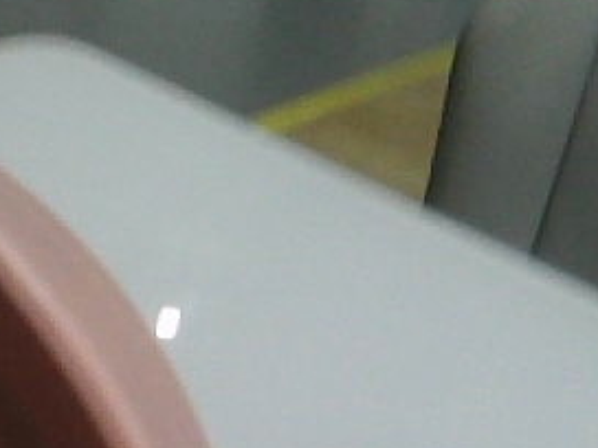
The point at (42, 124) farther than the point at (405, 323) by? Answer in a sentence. Relative to the point at (405, 323), the point at (42, 124) is further back by 13.8 centimeters.
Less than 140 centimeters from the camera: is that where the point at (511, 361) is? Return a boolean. True
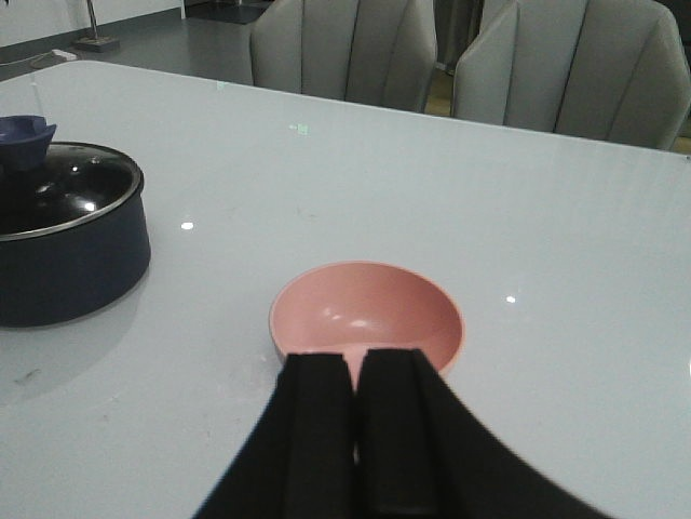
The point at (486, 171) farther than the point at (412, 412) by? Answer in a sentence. Relative to the point at (412, 412), the point at (486, 171) is further back by 62.0 centimeters.
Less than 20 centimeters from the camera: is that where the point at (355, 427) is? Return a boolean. True
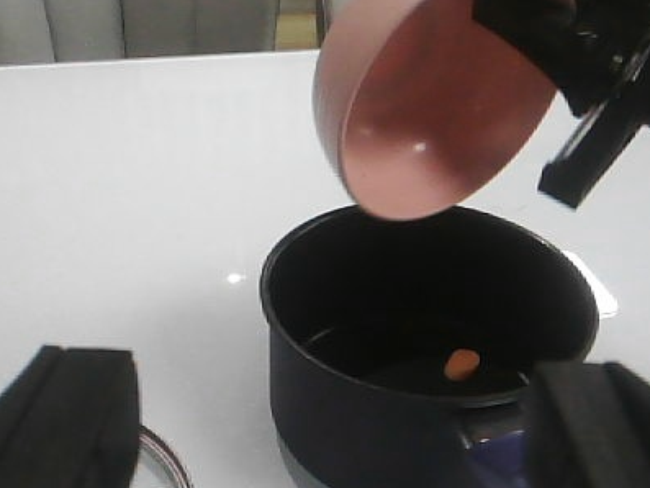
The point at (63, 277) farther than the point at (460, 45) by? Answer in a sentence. Relative to the point at (460, 45), the point at (63, 277) is further back by 18.2 centimeters.
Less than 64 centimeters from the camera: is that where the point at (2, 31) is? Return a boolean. False
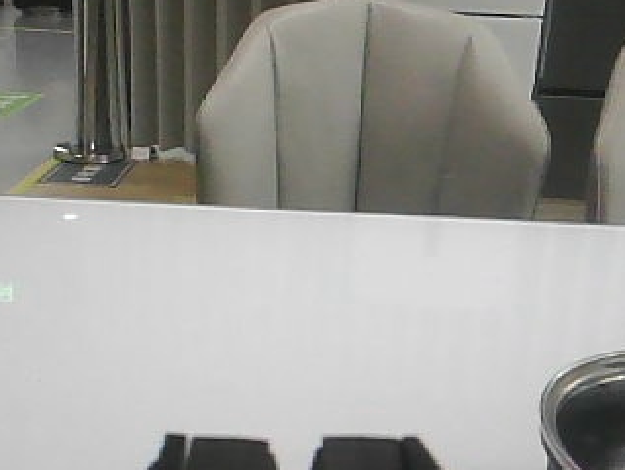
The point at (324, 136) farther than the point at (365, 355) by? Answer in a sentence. Relative to the point at (365, 355), the point at (324, 136) is further back by 74.2 centimeters.
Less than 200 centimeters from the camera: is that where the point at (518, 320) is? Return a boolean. True
